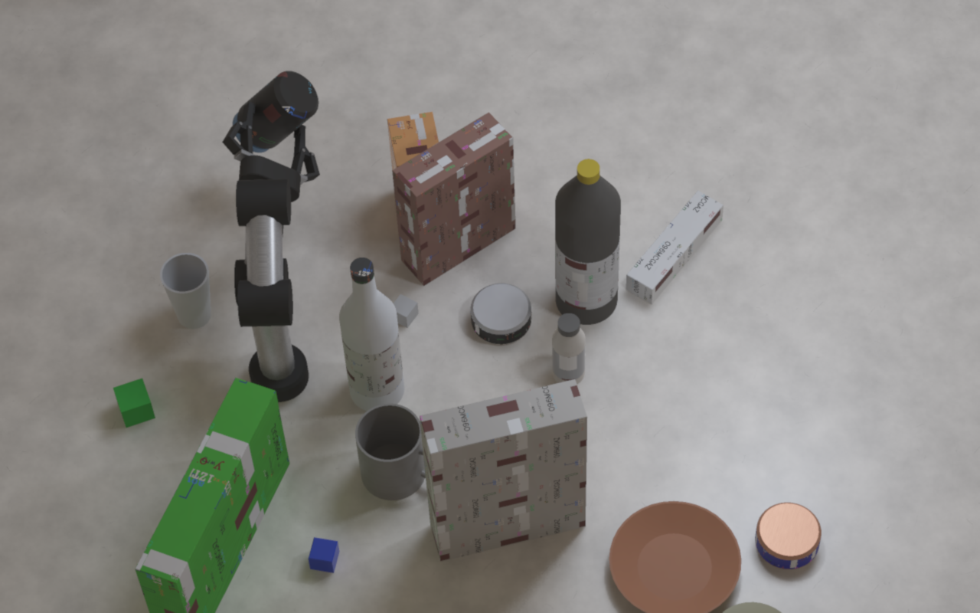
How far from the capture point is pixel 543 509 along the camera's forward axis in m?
3.10

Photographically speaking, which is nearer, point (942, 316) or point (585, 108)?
point (942, 316)

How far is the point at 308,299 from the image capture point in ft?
11.08

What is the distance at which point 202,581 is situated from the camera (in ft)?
9.90

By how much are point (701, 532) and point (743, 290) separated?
0.39 m

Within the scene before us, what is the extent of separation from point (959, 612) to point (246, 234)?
1053 millimetres

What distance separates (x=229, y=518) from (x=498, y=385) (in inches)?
17.78

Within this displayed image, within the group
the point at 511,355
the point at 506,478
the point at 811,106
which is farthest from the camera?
the point at 811,106

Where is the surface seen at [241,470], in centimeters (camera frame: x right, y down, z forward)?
(-31.6, 20.9, 303.5)

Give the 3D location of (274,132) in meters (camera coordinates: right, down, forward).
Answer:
(-0.299, -0.242, 3.312)

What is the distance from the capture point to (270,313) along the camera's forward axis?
311.7cm

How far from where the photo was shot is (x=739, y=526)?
316.2cm

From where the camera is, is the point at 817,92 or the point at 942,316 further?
the point at 817,92

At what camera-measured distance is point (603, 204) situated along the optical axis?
10.283 ft

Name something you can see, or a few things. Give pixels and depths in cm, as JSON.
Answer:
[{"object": "box", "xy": [674, 247], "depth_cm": 336.1}]

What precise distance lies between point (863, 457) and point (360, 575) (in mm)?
694

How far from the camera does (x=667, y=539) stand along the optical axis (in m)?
3.15

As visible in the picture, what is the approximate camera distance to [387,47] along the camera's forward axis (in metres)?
3.62
